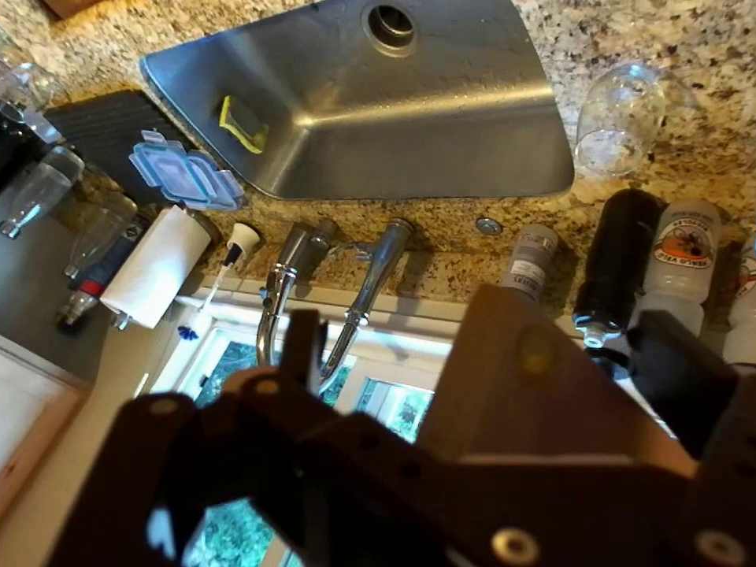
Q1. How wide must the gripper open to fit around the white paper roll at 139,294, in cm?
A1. 14.0 cm

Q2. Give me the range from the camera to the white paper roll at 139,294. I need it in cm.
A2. 139.2 cm

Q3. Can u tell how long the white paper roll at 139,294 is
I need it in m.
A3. 0.286 m

